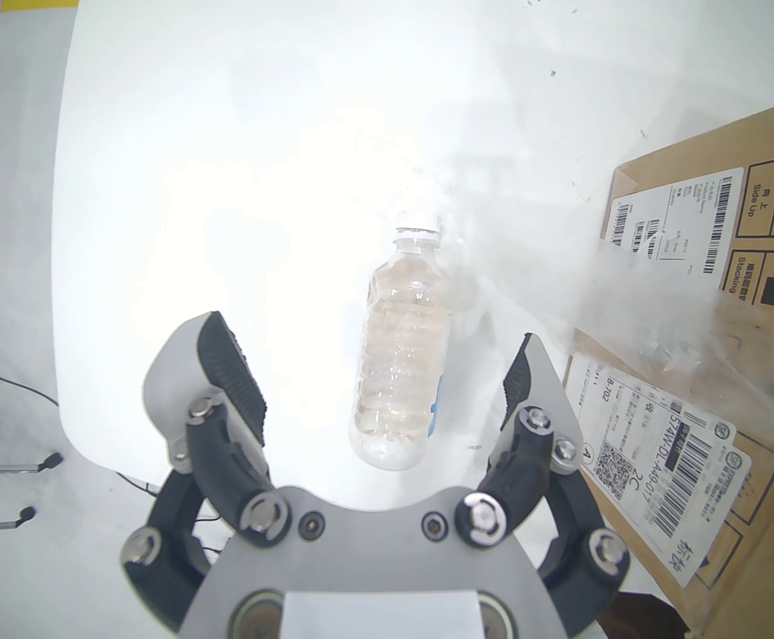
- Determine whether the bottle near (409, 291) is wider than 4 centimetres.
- yes
